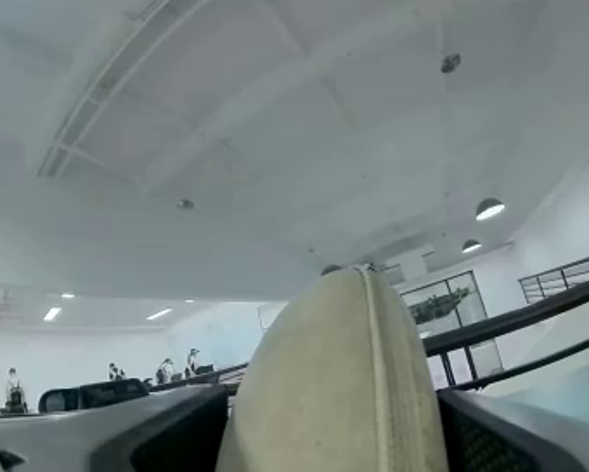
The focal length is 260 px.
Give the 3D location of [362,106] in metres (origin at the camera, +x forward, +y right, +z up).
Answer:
(2.957, 0.782, 1.573)

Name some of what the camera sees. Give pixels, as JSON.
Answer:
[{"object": "beige oval case", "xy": [330, 471]}]

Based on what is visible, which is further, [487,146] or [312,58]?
[487,146]

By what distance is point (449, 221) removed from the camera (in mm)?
5640

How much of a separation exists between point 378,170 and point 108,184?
12.547 feet

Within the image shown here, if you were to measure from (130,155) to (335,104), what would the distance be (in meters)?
2.44

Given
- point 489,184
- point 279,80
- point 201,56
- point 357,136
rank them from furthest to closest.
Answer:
point 489,184, point 357,136, point 279,80, point 201,56

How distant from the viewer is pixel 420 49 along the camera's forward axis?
2295 mm

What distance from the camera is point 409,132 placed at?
335.1 cm

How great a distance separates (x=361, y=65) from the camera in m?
2.47

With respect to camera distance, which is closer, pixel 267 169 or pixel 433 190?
pixel 267 169

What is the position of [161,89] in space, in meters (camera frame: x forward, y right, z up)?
(2.322, -1.298, 1.418)

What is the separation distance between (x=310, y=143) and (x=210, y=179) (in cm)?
144.6

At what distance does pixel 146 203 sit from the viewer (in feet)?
11.44

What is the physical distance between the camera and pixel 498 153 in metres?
3.70

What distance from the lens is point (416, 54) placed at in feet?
7.70

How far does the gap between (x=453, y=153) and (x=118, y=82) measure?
4431 millimetres

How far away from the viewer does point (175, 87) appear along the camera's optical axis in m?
2.35
